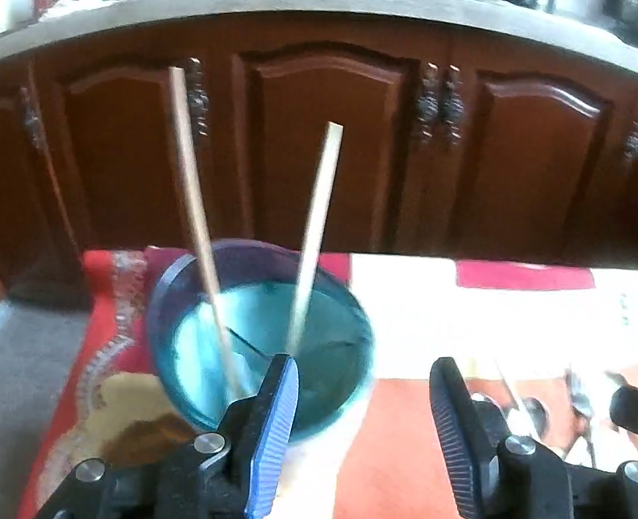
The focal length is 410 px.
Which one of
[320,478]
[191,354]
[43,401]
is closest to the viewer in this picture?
[191,354]

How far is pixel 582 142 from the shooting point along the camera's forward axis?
2.123ft

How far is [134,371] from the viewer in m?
0.337

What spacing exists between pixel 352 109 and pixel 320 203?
19.13 inches

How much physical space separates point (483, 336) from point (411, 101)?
45.5cm

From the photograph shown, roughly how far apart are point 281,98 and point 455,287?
18.41 inches

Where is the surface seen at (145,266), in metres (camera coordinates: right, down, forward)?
(-0.171, 0.006, 0.377)

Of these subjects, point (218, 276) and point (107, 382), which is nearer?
point (218, 276)

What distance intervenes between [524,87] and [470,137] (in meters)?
0.138

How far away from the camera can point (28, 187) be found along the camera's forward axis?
2.560 ft

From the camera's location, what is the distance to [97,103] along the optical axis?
0.666 metres

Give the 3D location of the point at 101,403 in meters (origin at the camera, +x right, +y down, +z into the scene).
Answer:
(-0.195, 0.123, 0.308)

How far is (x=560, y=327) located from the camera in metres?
0.342

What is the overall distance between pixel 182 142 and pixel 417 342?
24.8 cm

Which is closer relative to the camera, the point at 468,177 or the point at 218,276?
the point at 218,276

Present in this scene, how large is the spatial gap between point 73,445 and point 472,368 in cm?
35.4

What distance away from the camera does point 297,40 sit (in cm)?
59.4

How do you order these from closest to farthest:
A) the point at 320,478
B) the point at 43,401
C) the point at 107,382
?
1. the point at 320,478
2. the point at 107,382
3. the point at 43,401

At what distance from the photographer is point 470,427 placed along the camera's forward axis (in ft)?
0.269

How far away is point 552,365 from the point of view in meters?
0.330

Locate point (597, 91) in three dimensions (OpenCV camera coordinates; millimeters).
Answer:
(505, -320, 579)

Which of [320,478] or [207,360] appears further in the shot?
[320,478]

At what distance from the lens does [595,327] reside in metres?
0.338
